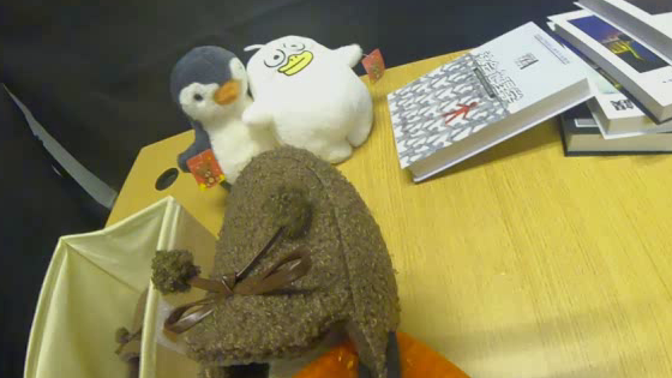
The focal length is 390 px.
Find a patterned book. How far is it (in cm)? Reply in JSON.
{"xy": [515, 83], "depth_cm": 43.0}
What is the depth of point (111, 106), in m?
0.769
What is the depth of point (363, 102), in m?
0.526
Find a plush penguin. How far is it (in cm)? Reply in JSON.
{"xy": [312, 107], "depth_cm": 48.0}
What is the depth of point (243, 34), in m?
0.707
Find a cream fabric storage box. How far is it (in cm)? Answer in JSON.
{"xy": [99, 267], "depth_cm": 38.1}
